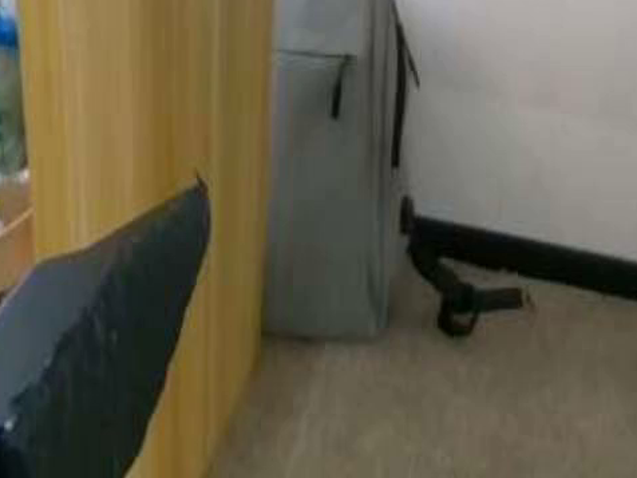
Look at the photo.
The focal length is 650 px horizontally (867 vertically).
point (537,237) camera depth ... 39.4 inches.
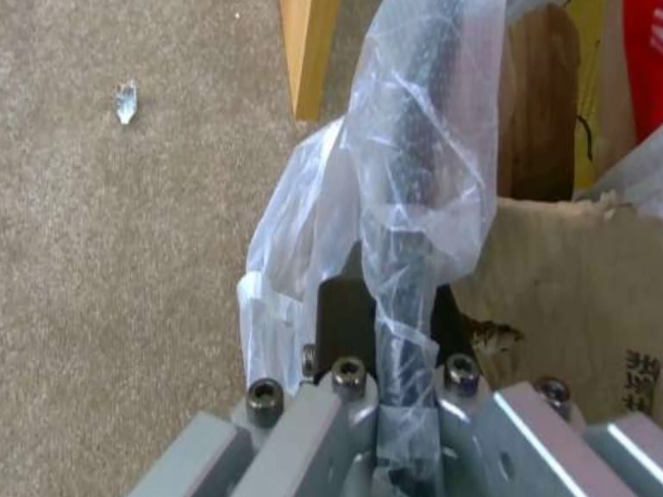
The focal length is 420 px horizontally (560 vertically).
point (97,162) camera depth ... 15.3 inches.
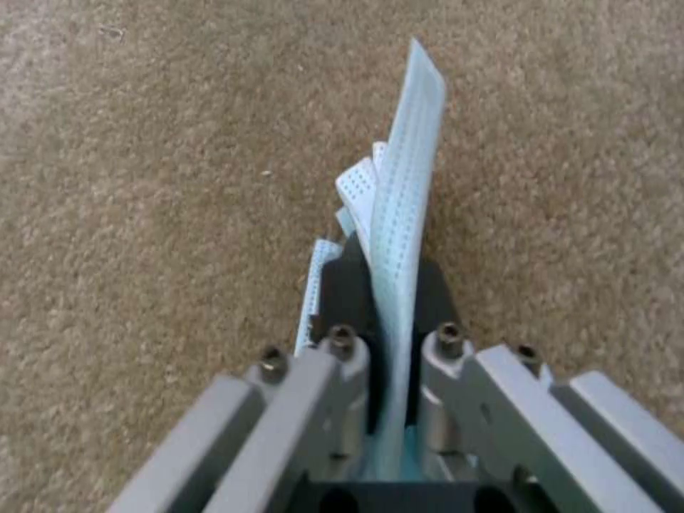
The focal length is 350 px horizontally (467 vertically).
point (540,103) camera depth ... 5.7 inches.
